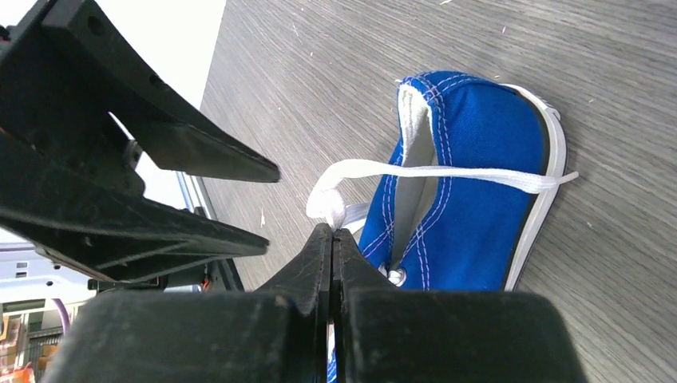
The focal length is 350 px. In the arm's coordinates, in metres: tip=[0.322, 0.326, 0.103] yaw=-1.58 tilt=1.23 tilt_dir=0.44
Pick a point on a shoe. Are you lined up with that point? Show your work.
Shoe: pixel (452, 219)
Spot straight below the gripper: (388, 232)
Offset right in the image ≈ 0.024 m
Offset up in the image ≈ 0.006 m
Image right, in the arm's axes = (cos(yaw), sin(yaw)) = (cos(-1.58), sin(-1.58)) = (-0.009, -1.000)
Image up, in the arm's axes = (-sin(yaw), cos(yaw)) = (1.000, -0.009)
Move = offset right × image right + offset up × image up = 0.024 × (-0.009, -1.000) + 0.006 × (1.000, -0.009) = (0.006, -0.024) m
Goal = tip + move = (0.322, 0.326) + (0.006, -0.024) = (0.328, 0.302) m
Length of the move = √(0.006² + (-0.024)²) = 0.025 m
Lined up (within 0.02 m)? 0.025 ≥ 0.02, so no
